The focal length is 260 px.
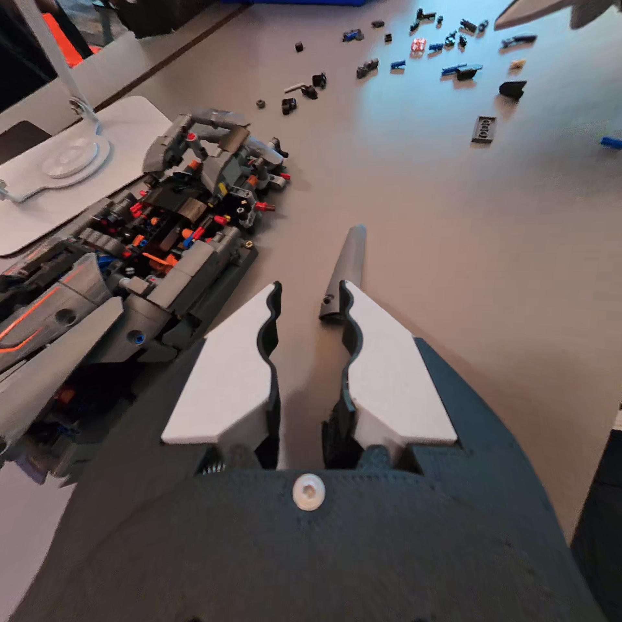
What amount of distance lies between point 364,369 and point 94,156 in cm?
38.0

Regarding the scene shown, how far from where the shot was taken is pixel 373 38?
326 millimetres

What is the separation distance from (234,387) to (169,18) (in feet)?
2.046

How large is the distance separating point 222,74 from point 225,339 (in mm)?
418

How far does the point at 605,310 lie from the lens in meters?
0.155

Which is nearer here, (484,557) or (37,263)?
(484,557)

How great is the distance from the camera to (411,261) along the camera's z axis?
7.41 inches

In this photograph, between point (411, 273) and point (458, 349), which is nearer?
point (458, 349)

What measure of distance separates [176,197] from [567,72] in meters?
0.374

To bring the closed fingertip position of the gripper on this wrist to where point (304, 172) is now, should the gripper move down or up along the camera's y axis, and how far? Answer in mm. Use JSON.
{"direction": "up", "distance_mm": 114}

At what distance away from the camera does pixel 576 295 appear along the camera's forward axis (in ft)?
0.529

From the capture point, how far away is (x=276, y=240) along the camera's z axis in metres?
0.214

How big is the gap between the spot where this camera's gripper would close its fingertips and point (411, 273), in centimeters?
7.9

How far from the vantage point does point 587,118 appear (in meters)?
0.220

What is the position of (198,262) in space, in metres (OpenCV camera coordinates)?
(-0.070, -0.030, 0.161)

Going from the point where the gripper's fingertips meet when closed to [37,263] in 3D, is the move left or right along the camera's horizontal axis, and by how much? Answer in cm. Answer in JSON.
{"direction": "left", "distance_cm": 15.1}

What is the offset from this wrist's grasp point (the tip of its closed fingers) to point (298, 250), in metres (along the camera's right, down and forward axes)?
(-0.010, -0.033, 0.055)

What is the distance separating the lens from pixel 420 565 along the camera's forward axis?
4.1cm

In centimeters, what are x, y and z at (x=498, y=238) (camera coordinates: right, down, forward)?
(13.3, -5.1, 18.5)

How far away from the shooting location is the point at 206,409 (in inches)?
2.70

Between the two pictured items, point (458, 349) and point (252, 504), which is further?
point (458, 349)

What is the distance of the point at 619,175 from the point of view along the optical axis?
0.630ft

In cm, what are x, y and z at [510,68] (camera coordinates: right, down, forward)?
(20.0, -24.4, 26.2)

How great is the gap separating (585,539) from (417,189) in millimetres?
229

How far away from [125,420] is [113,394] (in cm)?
12.7

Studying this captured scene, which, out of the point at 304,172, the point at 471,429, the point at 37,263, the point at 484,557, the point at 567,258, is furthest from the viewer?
the point at 304,172

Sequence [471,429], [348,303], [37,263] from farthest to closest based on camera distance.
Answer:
[37,263]
[348,303]
[471,429]
